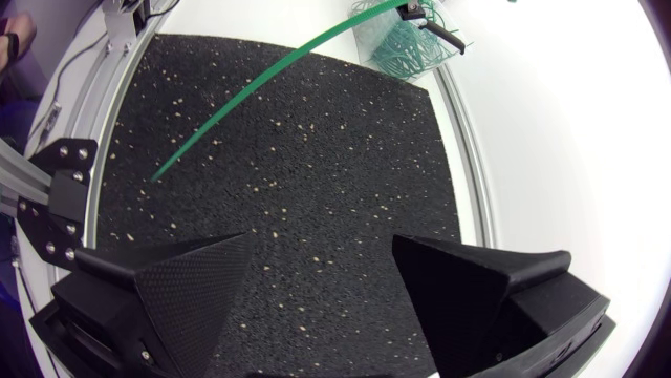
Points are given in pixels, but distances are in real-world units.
Straight-line distance, the spot at pixel (444, 365) to the spot at pixel (234, 33): 495 mm.
From the look of it, the spot at pixel (224, 309) is 86 mm from the camera.
From where the picture was taken, the spot at pixel (343, 231) is about 312 mm away.
The straight-line distance between the spot at pixel (369, 54) and the spot at pixel (343, 231) is 337 mm.
The spot at pixel (392, 197) sits 363 mm from the camera.
Seen from the camera, the spot at pixel (234, 33) lies at a depth of 356 mm.
